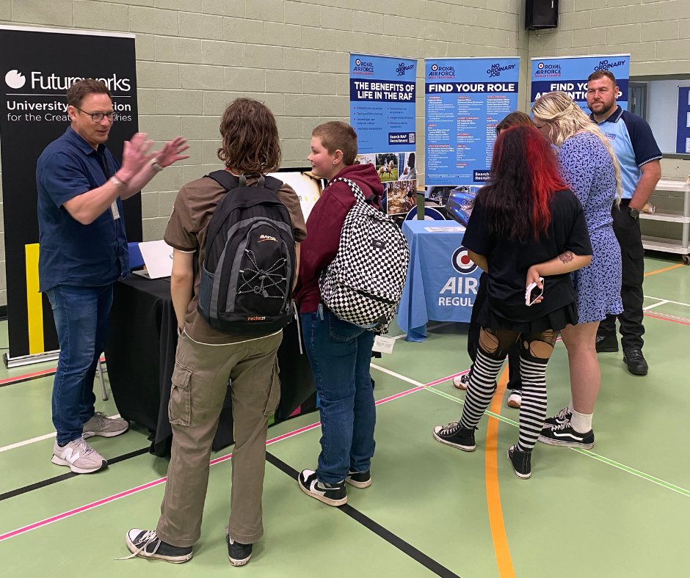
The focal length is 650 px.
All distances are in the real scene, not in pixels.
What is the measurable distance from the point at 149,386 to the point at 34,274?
1502 mm

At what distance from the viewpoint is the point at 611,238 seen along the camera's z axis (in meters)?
2.74

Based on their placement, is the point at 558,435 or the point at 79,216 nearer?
the point at 79,216

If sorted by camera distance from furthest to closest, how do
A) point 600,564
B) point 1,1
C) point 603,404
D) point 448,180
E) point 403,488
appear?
point 448,180, point 1,1, point 603,404, point 403,488, point 600,564

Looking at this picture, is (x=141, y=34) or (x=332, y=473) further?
(x=141, y=34)

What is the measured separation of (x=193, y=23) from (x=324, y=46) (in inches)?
52.4

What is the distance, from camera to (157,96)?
5.10 metres

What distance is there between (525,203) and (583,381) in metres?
0.93

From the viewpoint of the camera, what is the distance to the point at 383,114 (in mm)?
5469

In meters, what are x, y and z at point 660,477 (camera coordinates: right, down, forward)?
(1.27, 0.76, 2.62)

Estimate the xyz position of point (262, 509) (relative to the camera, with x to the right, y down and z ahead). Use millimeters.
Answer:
(-298, 796, 2359)

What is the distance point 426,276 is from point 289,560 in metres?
2.53

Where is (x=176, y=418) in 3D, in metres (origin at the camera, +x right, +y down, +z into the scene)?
(-0.51, 0.39, 1.96)

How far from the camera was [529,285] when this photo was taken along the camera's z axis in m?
2.37

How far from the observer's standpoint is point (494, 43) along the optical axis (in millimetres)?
7559

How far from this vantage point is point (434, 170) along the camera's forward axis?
5570mm

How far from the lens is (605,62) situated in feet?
18.5

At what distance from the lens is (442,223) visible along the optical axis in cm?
464

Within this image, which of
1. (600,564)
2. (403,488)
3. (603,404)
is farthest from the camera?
(603,404)

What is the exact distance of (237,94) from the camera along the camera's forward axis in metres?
5.51

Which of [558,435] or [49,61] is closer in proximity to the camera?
[558,435]

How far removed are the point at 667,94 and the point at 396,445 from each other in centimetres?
598

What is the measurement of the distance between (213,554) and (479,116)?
4.30 meters
